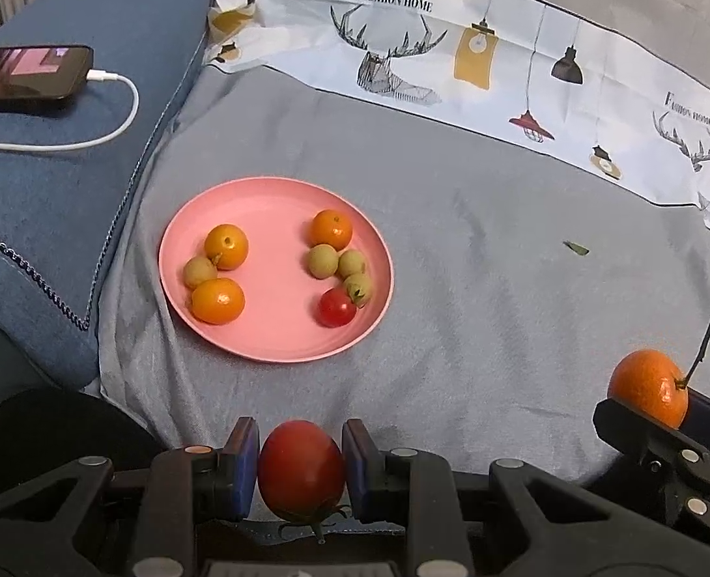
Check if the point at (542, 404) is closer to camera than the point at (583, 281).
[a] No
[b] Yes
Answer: b
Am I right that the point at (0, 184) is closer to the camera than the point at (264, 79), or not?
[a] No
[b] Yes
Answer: b
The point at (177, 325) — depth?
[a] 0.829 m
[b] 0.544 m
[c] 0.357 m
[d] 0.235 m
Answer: c
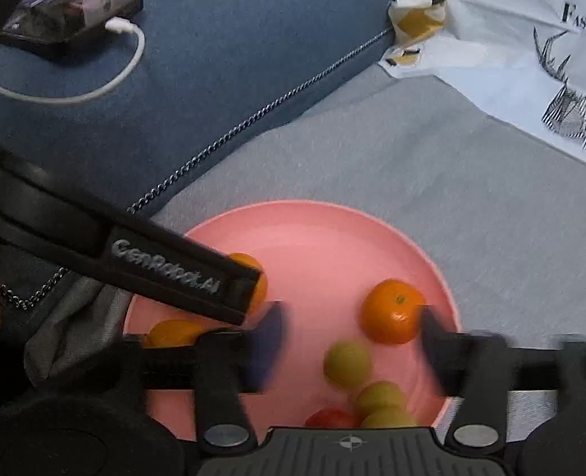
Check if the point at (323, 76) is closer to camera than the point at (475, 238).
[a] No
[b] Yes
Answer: a
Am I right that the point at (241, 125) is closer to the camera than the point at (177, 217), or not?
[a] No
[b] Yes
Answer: a
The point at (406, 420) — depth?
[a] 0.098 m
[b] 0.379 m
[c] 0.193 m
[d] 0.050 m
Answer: c
